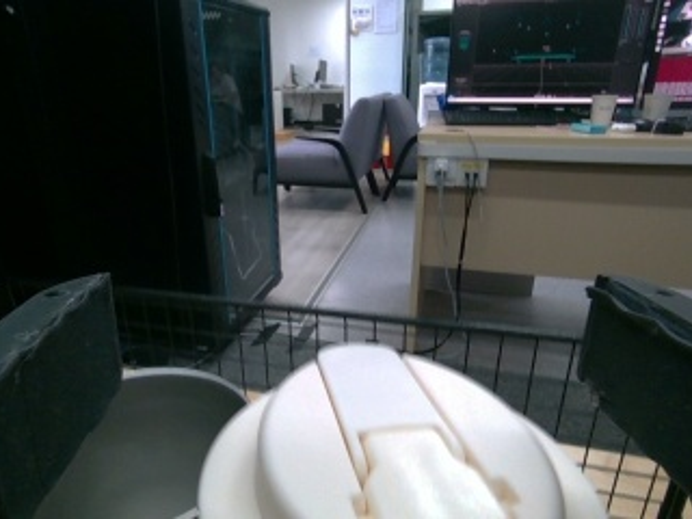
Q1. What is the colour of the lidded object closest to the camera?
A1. The lidded object closest to the camera is white.

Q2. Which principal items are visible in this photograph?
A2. The visible items include a white lidded object, a grey round container, a black wire barrier, a dark cabinet, armchairs, a desk, screens and cups.

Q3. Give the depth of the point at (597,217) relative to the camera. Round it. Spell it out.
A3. Four feet.

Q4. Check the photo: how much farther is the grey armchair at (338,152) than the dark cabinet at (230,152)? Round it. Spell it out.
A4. Five feet.

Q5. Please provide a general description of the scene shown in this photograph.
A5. The photograph shows an indoor office area viewed from between two dark gripper jaws, with a white lidded object close to the camera and a black wire barrier just beyond it. A tall dark cabinet stands on the left, and a desk with screens stands on the right. Upholstered chairs and a further work area are visible in the background.

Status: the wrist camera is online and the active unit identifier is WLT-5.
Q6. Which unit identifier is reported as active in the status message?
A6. The identifier is WLT-5.

